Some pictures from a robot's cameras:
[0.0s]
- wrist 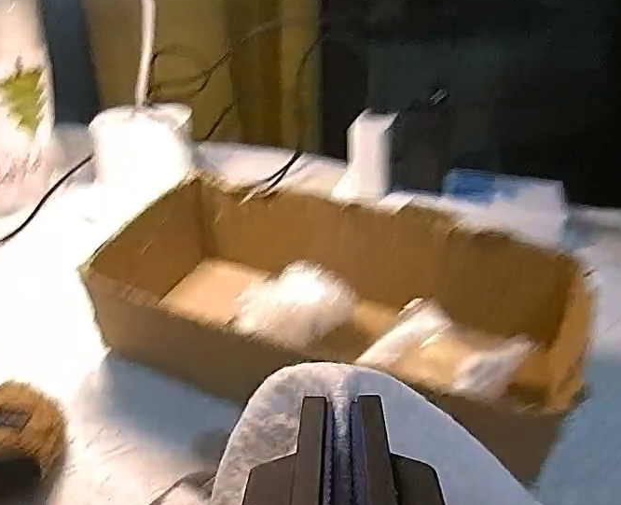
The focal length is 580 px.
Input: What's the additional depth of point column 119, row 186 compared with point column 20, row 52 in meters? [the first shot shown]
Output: 0.066 m
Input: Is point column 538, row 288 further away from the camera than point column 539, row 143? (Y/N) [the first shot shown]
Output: N
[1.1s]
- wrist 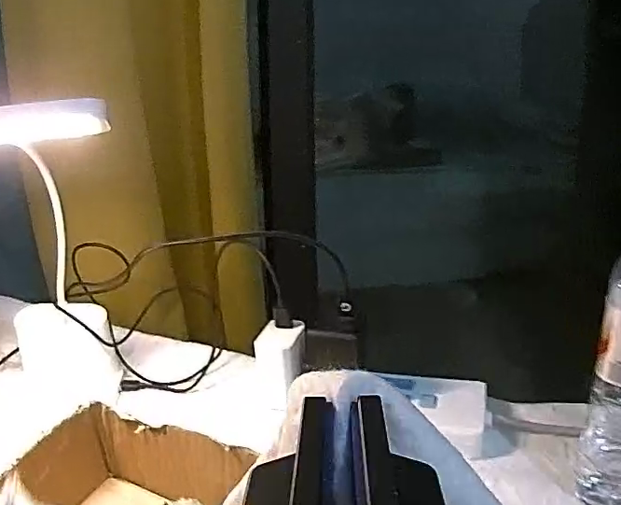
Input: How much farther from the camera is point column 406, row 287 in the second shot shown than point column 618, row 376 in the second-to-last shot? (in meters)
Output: 0.580 m
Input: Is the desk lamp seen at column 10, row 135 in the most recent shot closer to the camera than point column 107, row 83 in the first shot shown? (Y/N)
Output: Y
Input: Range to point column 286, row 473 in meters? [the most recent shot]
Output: 0.098 m
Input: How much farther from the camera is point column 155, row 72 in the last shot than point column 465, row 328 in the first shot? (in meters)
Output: 0.257 m
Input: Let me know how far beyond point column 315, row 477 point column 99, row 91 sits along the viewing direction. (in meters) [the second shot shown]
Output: 0.466 m
